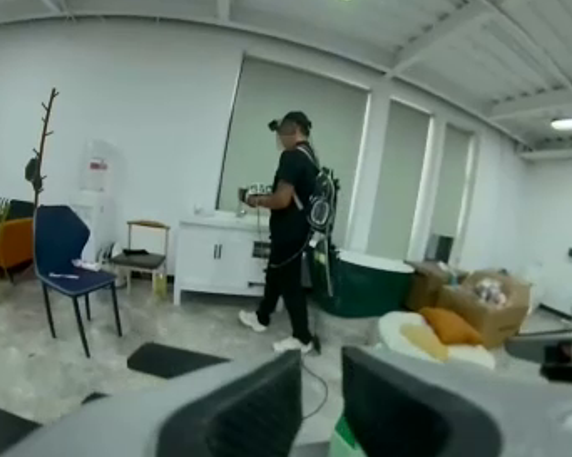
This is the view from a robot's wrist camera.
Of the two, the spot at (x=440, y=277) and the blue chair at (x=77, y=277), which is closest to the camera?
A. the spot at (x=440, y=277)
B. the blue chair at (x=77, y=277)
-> B
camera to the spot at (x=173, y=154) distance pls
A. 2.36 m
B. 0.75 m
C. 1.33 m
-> A
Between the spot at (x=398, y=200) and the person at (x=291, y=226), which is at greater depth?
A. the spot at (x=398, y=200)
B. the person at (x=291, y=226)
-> A
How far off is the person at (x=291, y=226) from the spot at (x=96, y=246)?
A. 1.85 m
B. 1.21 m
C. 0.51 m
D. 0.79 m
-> A
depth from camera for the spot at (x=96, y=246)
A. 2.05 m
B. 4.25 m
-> A
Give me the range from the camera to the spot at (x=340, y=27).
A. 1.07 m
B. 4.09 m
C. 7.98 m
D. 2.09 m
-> D
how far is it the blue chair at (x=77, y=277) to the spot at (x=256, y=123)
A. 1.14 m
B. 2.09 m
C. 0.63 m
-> B
